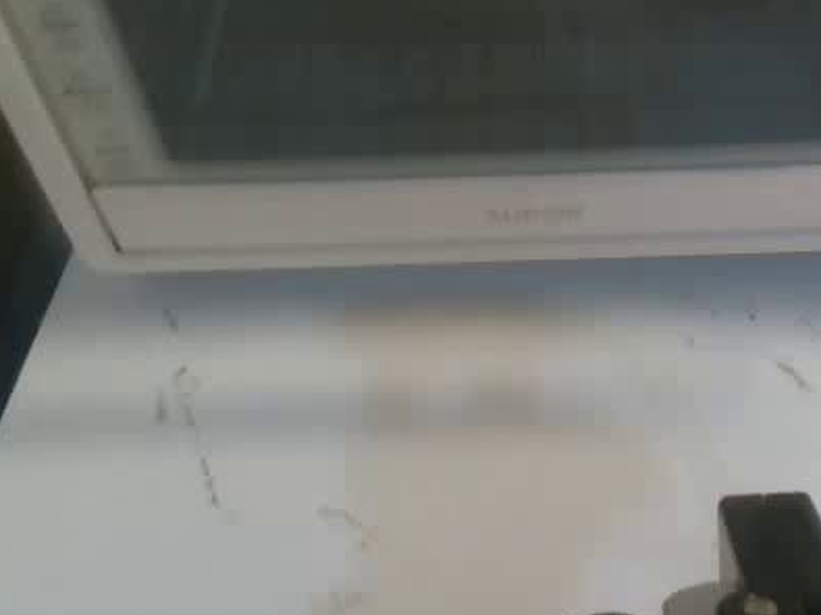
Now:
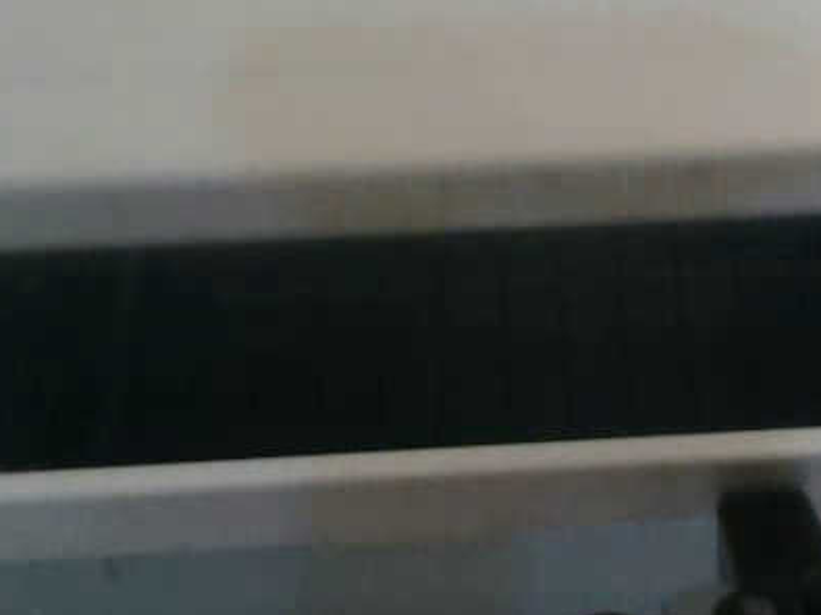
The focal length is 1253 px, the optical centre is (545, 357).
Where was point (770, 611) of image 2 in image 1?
on the gripper
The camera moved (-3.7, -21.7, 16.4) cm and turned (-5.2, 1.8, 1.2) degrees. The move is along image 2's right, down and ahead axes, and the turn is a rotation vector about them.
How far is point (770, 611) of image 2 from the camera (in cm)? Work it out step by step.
In image 1: it moves with the camera, so can't triangulate
Depth by eye ≈ 13.3 cm
